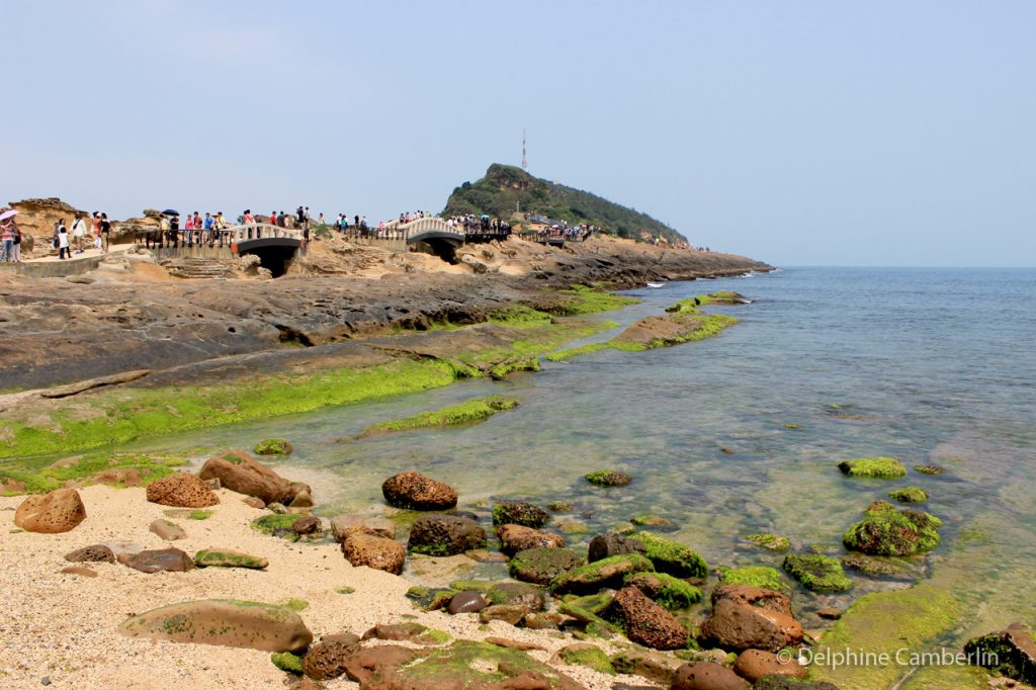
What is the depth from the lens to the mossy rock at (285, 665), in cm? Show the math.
Opposite edges: (270, 658), (302, 667)
True size across the view: about 30.5 cm
Size in the image = sqrt((302 - 270)^2 + (667 - 658)^2) = 33 px
Focal length: about 730 px
Distance from the camera = focal length * true size / size in the image = 730 * 30.5 / 33 = 674.7 cm
